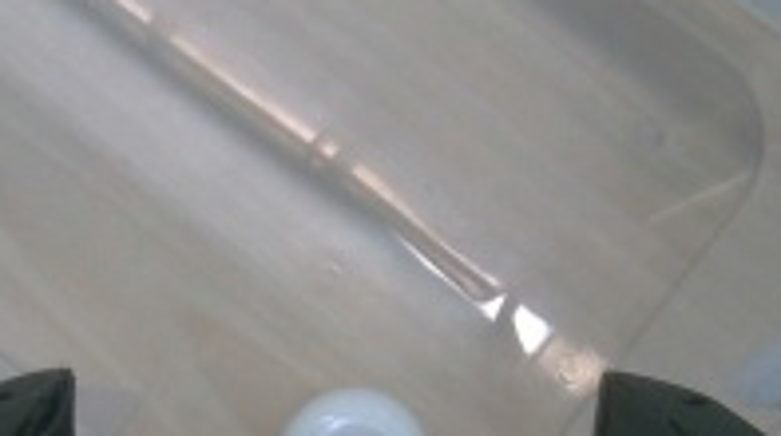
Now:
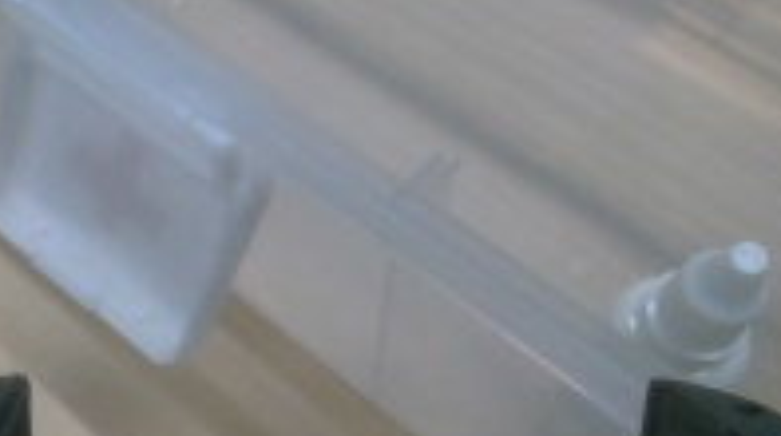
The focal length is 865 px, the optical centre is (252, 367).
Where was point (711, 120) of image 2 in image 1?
[496, 71]
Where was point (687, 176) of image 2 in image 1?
[461, 150]
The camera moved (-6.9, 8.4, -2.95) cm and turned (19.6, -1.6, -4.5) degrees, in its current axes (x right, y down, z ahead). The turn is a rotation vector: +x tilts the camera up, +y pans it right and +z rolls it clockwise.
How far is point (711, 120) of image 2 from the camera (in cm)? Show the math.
Match in image 1: (496, 71)
Lens distortion: small
With the camera's turn undone = (496, 71) rotated by (-19.6, 1.6, 4.5) degrees = (520, 396)
Parallax in y = 396 - 120 = 276 px
Pixels from centre = 396 - 367 = 29 px
Depth = (focal length * move down - pixels from centre * move ahead) / parallax = (865 * 8.4 - 29 * (-2.95)) / 276 = (7266 - (-85.55)) / 276 = 7351.55 / 276 = 26.6 cm
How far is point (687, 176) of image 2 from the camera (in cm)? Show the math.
Match in image 1: (461, 150)
Lens distortion: small
With the camera's turn undone = (461, 150) rotated by (-19.6, 1.6, 4.5) degrees = (486, 468)
Parallax in y = 468 - 176 = 292 px
Pixels from centre = 468 - 367 = 101 px
Depth = (focal length * move down - pixels from centre * move ahead) / parallax = (865 * 8.4 - 101 * (-2.95)) / 292 = (7266 - (-297.95)) / 292 = 7563.95 / 292 = 25.9 cm
